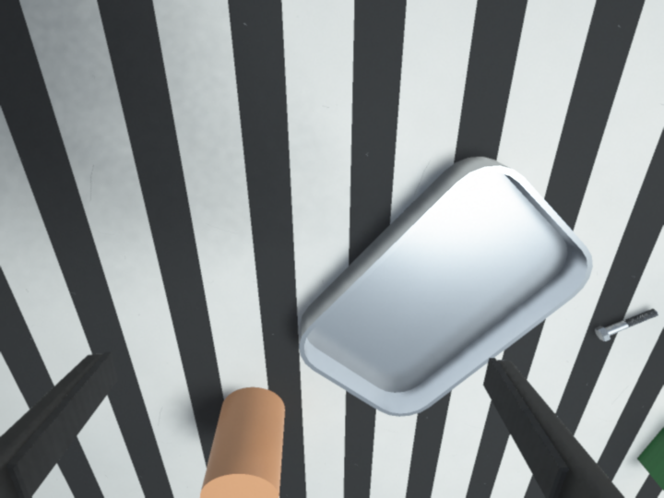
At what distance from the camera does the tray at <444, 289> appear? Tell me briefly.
252mm from the camera.
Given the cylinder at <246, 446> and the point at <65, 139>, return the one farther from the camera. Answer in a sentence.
It's the cylinder at <246, 446>.
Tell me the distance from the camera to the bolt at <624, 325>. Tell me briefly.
Estimated at 270mm.
